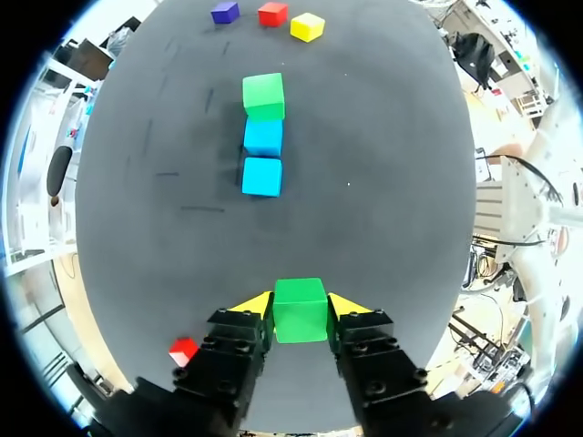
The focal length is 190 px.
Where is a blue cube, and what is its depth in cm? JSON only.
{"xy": [261, 172], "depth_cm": 15.0}
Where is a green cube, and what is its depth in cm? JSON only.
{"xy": [301, 300], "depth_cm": 9.8}
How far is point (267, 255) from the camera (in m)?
0.19
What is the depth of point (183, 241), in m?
0.18
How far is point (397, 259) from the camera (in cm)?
19.8
